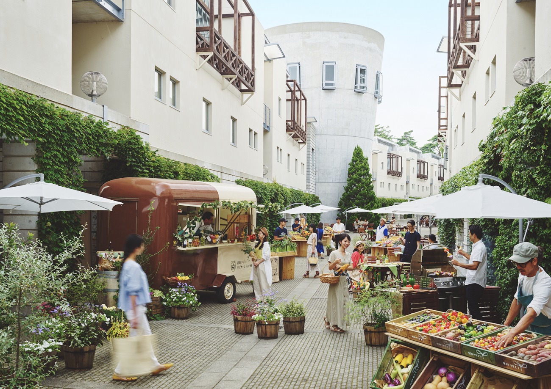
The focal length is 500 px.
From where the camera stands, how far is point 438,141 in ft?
156

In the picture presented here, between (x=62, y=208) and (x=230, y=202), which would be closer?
(x=62, y=208)

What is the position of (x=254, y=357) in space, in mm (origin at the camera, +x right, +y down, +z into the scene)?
(-353, 2693, 8242)

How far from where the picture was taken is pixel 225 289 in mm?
13133

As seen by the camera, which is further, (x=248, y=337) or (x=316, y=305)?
(x=316, y=305)

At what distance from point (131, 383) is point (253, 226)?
334 inches

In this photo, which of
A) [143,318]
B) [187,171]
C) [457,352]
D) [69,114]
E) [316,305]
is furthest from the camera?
[187,171]

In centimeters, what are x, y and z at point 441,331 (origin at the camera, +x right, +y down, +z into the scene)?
(198, 163, 593)

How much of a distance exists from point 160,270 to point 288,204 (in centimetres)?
2182

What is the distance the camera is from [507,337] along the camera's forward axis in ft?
17.3

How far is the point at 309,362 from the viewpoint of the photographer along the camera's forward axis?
26.2 ft

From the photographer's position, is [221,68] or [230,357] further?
[221,68]

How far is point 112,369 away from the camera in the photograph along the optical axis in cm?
743

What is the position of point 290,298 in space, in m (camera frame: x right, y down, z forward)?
(0.42, 2.91, 13.99)

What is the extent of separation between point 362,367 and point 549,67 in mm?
6495

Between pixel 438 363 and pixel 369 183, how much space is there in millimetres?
45889

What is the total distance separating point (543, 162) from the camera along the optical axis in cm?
784

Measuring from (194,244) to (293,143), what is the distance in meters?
29.5

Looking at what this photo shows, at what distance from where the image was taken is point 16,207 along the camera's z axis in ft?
28.6

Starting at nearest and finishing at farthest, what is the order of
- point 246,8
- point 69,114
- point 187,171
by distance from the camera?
1. point 69,114
2. point 187,171
3. point 246,8

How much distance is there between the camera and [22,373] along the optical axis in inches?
233

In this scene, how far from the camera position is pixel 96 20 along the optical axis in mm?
14242

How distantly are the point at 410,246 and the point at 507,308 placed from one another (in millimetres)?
6093
